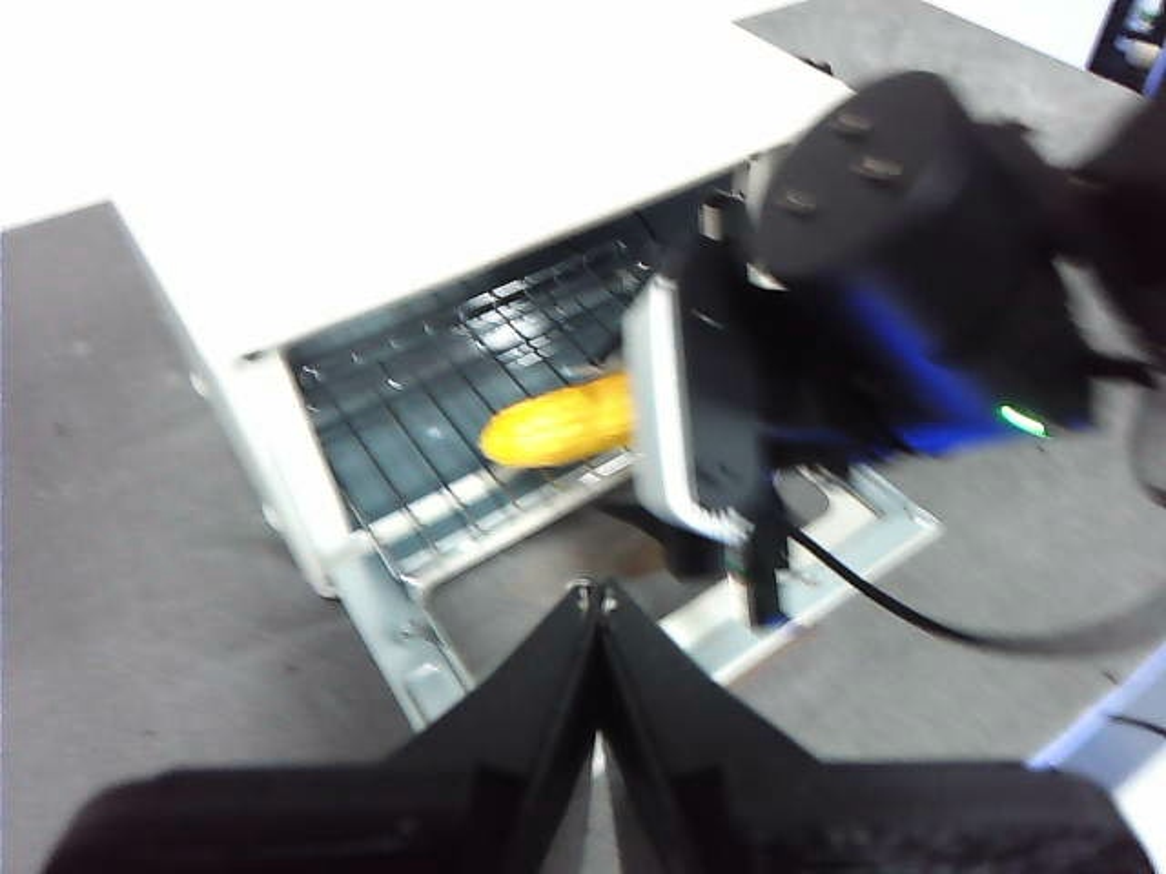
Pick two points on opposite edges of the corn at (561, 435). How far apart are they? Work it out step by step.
Physical size ≈ 3.9 cm
Edge pixels: (547, 391), (570, 463)
Size in the image = √((570 - 547)² + (463 - 391)²) = 76 px
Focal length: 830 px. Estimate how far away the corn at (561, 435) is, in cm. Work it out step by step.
Distance = focal length · physical size / size in the image = 830 · 3.9 / 76 = 42.6 cm
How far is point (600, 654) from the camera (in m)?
0.107
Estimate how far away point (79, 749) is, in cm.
41.3
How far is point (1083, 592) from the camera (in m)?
0.475
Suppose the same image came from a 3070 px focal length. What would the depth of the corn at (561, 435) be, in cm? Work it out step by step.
Distance = focal length · physical size / size in the image = 3070 · 3.9 / 76 = 157.5 cm
